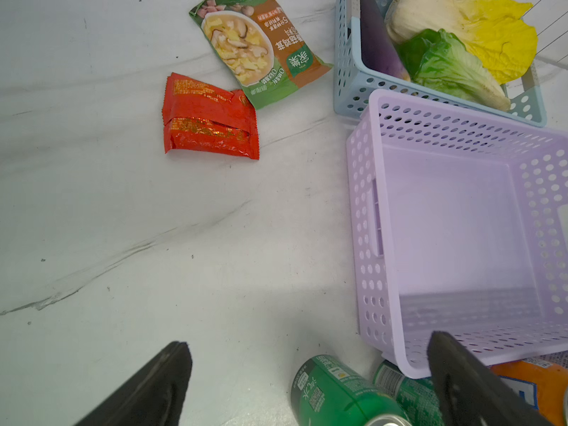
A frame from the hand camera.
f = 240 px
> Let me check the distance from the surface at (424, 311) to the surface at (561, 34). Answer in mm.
646 mm
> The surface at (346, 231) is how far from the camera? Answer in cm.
29.3 cm
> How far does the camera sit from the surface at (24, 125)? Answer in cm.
22.9 cm
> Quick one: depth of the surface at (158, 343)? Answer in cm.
21.9 cm
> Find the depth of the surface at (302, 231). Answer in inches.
10.9 in
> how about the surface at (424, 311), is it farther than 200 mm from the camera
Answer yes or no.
yes
